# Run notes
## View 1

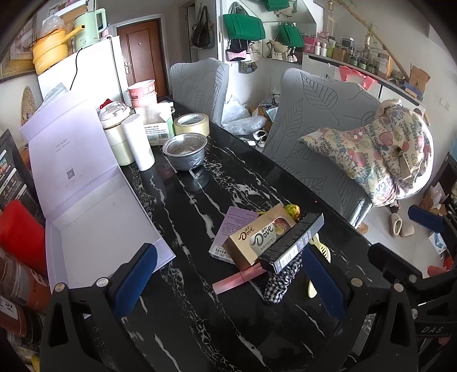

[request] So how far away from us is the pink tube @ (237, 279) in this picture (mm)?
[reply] 210
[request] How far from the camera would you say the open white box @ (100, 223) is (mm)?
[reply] 280
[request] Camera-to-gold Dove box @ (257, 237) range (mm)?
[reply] 209
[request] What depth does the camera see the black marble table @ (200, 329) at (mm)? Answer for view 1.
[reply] 173
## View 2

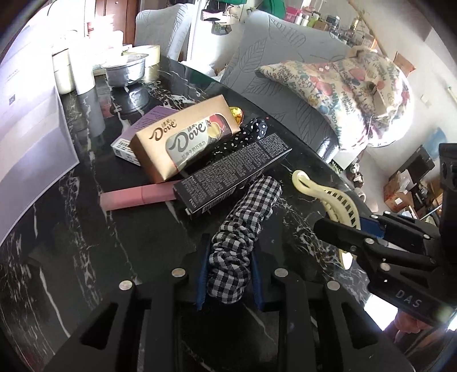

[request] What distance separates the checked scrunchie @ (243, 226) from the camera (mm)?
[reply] 108
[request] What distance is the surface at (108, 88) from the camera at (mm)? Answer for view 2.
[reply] 246
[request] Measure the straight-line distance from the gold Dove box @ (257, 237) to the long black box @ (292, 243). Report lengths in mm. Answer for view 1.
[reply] 43
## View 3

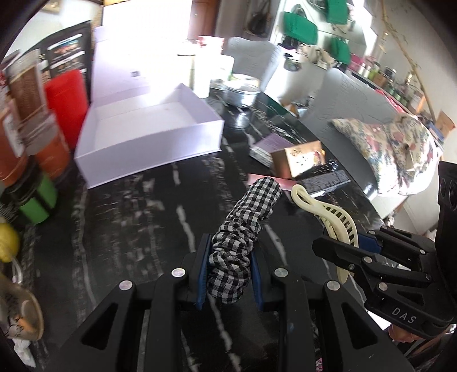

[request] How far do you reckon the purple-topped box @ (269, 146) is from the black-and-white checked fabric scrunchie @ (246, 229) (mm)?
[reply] 225
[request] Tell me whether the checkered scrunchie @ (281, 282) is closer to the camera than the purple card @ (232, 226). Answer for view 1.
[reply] Yes.
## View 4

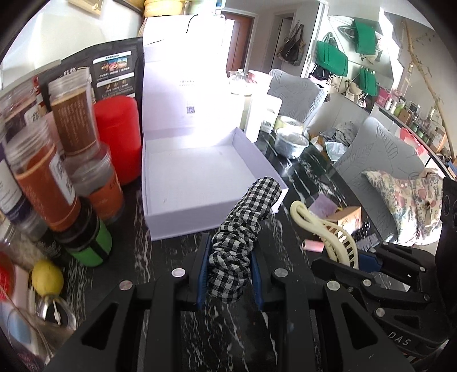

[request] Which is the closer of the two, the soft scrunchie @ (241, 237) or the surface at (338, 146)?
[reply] soft scrunchie @ (241, 237)
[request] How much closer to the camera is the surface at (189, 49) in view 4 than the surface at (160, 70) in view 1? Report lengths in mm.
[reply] 2533
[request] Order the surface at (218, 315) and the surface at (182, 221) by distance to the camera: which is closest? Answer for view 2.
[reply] surface at (218, 315)
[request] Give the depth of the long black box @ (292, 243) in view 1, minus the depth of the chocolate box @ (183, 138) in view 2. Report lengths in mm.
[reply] 62
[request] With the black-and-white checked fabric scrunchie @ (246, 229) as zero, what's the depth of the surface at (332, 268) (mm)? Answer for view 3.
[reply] 79
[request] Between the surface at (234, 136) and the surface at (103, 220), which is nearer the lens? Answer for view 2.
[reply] surface at (103, 220)
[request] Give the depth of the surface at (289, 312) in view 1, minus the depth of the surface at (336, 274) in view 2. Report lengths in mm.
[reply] 47
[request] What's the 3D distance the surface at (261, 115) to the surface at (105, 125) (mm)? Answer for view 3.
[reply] 375
